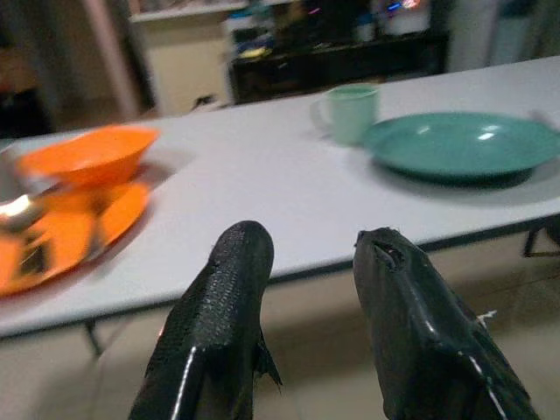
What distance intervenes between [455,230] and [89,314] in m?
0.318

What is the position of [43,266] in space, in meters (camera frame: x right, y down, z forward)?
(-0.222, 0.052, 0.331)

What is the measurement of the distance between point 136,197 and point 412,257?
0.417 metres

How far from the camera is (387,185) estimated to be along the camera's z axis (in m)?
0.420

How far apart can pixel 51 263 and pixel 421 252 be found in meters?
0.359

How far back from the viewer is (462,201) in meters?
0.369

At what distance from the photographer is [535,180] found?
0.387m

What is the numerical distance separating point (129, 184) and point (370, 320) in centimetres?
46.0

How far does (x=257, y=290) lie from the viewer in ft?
0.243

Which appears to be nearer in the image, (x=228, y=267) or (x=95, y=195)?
(x=228, y=267)

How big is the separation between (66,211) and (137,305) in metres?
0.223

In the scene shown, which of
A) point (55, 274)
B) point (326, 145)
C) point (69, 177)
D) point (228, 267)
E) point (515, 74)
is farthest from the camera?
point (515, 74)

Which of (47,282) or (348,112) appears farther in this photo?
(348,112)

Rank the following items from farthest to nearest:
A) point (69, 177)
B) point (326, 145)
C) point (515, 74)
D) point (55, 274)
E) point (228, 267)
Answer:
point (515, 74) > point (326, 145) > point (69, 177) > point (55, 274) > point (228, 267)

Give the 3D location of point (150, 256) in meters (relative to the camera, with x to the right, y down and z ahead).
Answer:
(-0.126, 0.045, 0.342)

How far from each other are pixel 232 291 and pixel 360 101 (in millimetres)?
495

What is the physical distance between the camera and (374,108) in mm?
526

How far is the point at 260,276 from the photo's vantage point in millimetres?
78

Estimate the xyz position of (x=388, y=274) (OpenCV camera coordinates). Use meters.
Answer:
(0.022, 0.013, 0.073)

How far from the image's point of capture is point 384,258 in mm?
77

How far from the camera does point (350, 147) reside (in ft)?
1.762

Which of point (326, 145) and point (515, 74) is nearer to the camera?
point (326, 145)

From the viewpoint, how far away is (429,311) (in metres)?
0.062
